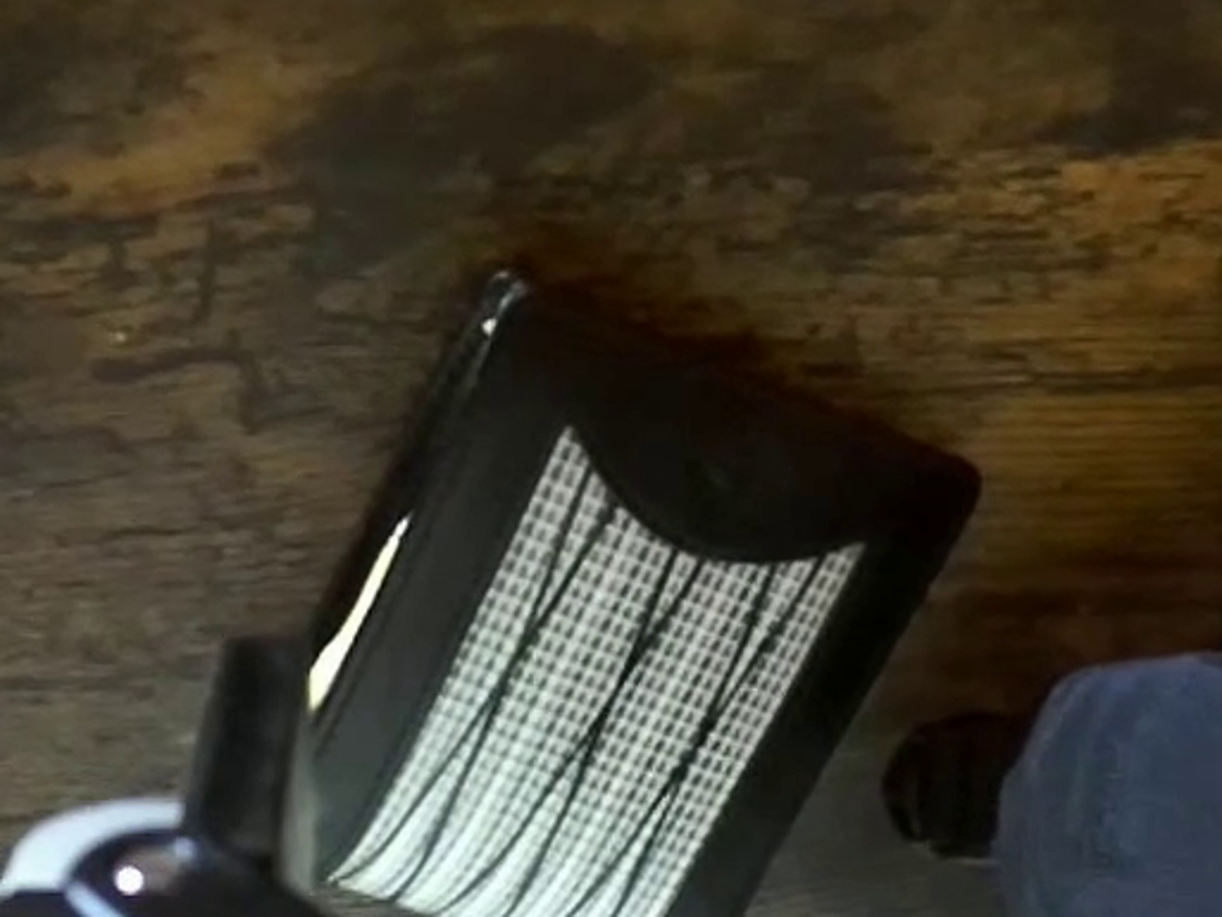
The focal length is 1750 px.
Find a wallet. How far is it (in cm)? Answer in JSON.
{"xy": [641, 649], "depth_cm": 28.6}
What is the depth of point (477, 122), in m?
0.285
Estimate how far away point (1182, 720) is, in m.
0.267
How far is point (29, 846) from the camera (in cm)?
32.3
